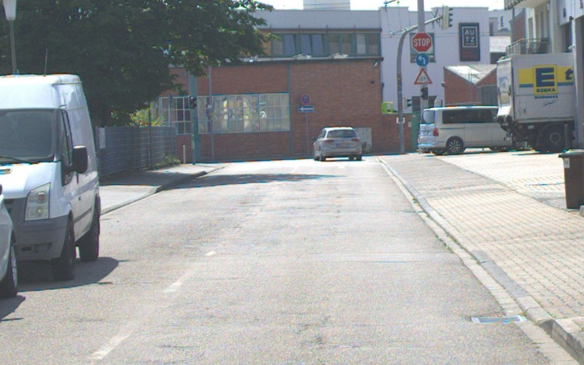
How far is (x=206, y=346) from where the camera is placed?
598 inches

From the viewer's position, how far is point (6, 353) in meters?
15.1

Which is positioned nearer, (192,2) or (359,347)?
(359,347)

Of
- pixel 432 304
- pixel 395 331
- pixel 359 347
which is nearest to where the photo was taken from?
pixel 359 347

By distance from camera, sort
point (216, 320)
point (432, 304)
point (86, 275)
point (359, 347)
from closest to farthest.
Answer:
point (359, 347)
point (216, 320)
point (432, 304)
point (86, 275)

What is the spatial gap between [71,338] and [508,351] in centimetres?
349

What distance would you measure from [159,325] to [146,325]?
0.11 metres

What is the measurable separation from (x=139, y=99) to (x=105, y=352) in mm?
53182

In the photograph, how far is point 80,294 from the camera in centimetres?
2088

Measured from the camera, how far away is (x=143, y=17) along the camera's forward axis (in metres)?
63.9

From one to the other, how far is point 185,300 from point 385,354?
500cm

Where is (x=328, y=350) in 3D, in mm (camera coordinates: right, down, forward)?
(264, 1212, 14913)

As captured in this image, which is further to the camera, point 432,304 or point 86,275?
point 86,275

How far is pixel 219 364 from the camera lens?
45.8 feet

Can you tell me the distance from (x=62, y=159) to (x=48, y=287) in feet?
5.15

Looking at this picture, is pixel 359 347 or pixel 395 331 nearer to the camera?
pixel 359 347

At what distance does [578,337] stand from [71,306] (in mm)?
6104

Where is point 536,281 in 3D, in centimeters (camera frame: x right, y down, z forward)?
(252, 101, 2109)

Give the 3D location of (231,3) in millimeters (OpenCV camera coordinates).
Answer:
(-1937, -5678, 65617)

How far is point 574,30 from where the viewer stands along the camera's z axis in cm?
7964

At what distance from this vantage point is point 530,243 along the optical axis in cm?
2736

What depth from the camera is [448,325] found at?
17.0m

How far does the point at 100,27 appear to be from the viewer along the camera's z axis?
6368cm
